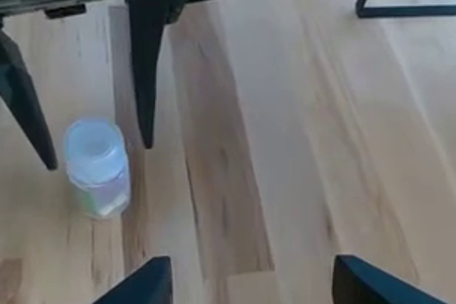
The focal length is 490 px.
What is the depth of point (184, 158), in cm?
32.5
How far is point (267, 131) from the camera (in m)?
0.343
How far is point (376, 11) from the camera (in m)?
0.413
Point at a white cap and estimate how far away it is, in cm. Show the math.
Pixel: (95, 155)
Endpoints: (96, 119), (96, 184)
Apparent span = 184 − 119 = 65 px
Real span ≈ 3.4 cm
Depth = focal length × real span ÷ apparent span = 490 × 3.4 ÷ 65 = 25.6 cm
